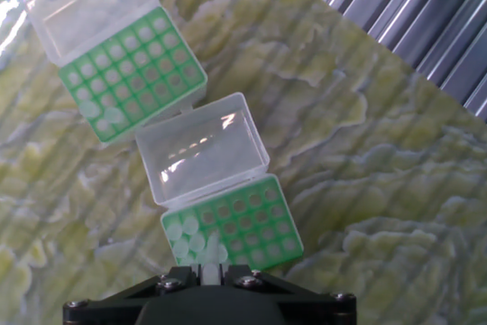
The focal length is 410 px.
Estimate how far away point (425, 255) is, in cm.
53.8
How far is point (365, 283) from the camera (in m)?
0.540
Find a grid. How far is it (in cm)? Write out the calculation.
Pixel: (137, 73)
Edge pixels: (79, 110), (185, 43)
Apparent size = sqrt((185 - 79)^2 + (110 - 43)^2) = 125 px
Real size ≈ 12.2 cm
Depth = focal length * real size / apparent size = 410 * 12.2 / 125 = 40.0 cm
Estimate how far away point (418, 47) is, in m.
0.532
